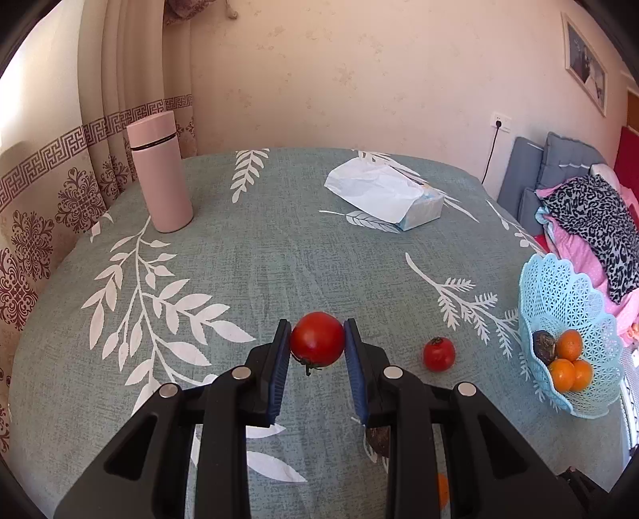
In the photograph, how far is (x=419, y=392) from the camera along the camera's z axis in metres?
0.067

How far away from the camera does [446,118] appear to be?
3.022ft

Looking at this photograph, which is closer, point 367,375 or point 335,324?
point 367,375

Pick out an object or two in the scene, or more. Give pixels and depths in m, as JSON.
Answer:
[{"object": "large red tomato", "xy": [318, 339], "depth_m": 0.117}, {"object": "pink flask", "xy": [160, 175], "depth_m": 0.247}, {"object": "smaller red tomato", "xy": [438, 354], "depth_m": 0.169}, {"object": "tissue pack", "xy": [386, 200], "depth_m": 0.294}]

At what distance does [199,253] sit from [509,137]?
1.623 metres

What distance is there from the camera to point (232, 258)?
0.262 meters

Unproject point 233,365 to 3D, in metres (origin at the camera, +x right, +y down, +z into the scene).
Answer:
(-0.066, 0.081, 0.176)

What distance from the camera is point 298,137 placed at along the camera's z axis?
3.093 ft

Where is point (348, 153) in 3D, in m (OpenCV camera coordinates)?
(0.063, -0.219, 0.453)

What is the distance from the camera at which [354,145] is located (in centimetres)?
99.0

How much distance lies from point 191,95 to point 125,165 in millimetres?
577

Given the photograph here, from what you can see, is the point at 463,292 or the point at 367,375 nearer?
the point at 367,375

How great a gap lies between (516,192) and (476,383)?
1.496 meters

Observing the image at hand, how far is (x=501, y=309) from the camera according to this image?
0.226 meters

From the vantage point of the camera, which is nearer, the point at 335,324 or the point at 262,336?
the point at 335,324

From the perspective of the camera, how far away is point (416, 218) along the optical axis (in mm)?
309

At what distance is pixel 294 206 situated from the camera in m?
0.344

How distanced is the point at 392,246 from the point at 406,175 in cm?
22.1
